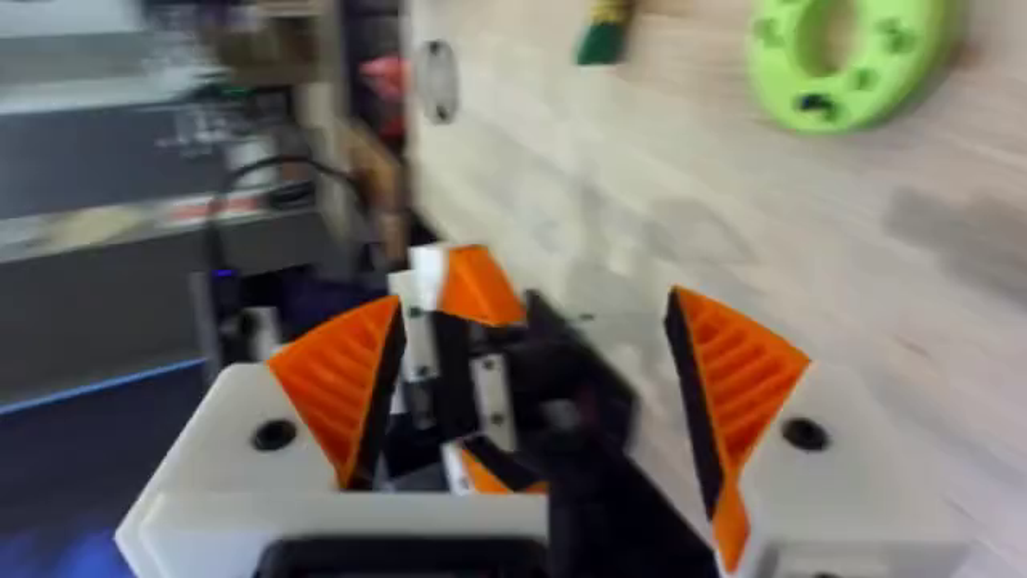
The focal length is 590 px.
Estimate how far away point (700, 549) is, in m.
0.465
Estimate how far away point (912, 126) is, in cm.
26.0
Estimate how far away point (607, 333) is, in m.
0.531
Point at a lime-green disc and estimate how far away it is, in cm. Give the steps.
Position in the image: (819, 98)
Edges: (750, 66), (936, 66)
Span in pixels = 936 - 750 = 186 px
Physical span ≈ 8.8 cm
Depth = focal length × physical span / span in pixels = 590 × 8.8 / 186 = 27.9 cm
